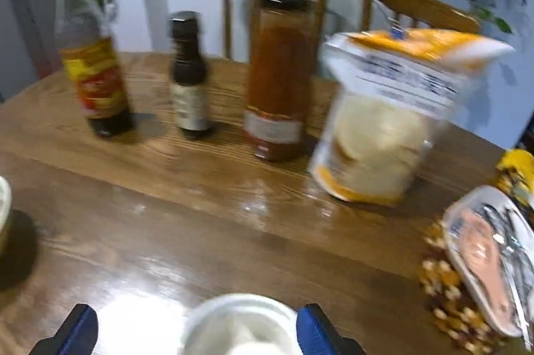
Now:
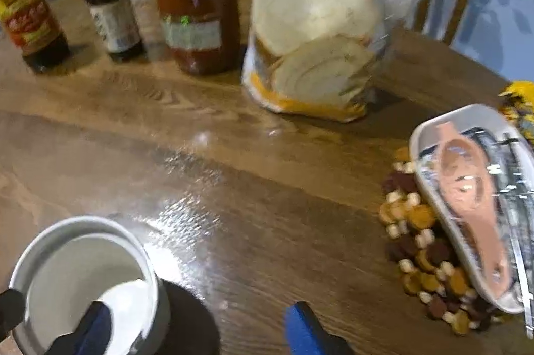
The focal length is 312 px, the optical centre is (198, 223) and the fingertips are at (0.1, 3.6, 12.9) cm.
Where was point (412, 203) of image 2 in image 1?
[443, 269]
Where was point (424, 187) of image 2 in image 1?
[452, 257]
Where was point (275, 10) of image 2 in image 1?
[356, 123]
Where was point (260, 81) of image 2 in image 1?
[330, 176]
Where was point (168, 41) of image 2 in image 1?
[249, 130]
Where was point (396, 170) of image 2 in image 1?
[429, 244]
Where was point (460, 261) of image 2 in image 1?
[477, 306]
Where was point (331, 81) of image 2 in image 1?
[389, 179]
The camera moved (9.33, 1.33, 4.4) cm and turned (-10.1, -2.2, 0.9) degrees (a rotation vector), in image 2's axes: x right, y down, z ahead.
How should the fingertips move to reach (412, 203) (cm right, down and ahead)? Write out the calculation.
In image 1: (443, 269)
Lens distortion: too large to triangulate
Depth ≈ 17.1 cm
Right of the camera ≈ 14.2 cm
Down from the camera ≈ -1.3 cm
From the fingertips = (right, down, depth) - fingertips = (14.2, -1.3, 17.1) - (0.1, 3.6, 12.9) = (14.1, -4.9, 4.2) cm
Would the fingertips close on that exact spot? no
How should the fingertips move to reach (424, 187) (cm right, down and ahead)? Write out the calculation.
In image 1: (452, 257)
Lens distortion: too large to triangulate
Depth ≈ 15.7 cm
Right of the camera ≈ 14.1 cm
Down from the camera ≈ -2.3 cm
From the fingertips = (right, down, depth) - fingertips = (14.1, -2.3, 15.7) - (0.1, 3.6, 12.9) = (14.0, -5.9, 2.8) cm
Would the fingertips close on that exact spot? no
